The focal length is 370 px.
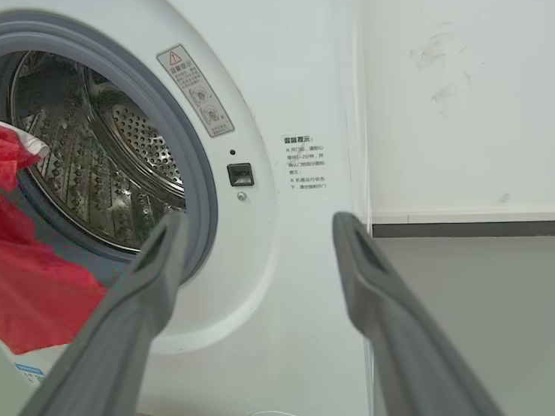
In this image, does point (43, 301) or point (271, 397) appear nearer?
point (43, 301)

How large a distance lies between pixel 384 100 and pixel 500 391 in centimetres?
61.5

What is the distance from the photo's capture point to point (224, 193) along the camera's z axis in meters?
0.359

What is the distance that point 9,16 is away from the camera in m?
0.311

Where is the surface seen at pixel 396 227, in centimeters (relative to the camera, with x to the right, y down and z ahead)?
(31.9, 5.2, 102.0)

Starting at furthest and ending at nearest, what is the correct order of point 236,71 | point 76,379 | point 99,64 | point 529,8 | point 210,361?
point 529,8 > point 210,361 > point 99,64 > point 236,71 > point 76,379

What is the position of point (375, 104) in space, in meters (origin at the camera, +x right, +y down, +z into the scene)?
(0.226, -0.244, 0.878)

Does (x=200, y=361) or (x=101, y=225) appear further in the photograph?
(x=101, y=225)

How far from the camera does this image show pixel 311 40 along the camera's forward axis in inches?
9.98

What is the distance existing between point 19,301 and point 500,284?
88.0 centimetres

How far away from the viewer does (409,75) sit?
0.828 metres

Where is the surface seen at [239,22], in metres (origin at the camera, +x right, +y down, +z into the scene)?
(-0.027, -0.131, 0.257)

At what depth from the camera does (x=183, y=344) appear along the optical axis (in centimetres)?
48.1

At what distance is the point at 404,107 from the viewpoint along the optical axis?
867 mm

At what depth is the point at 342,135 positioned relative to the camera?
11.23 inches

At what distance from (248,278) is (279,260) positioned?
0.064 meters

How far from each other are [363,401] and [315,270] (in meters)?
0.207

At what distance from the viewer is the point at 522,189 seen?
0.886 m

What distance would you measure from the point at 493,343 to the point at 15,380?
3.275ft

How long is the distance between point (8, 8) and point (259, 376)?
0.476m

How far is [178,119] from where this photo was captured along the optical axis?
33.1cm

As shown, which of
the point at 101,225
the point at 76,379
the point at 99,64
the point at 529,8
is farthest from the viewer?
the point at 529,8

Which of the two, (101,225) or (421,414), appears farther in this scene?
(101,225)
